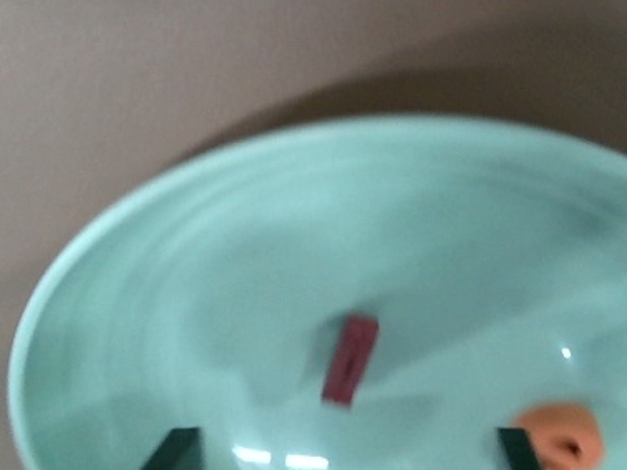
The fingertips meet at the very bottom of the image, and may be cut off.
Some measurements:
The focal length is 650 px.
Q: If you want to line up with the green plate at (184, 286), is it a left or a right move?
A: left
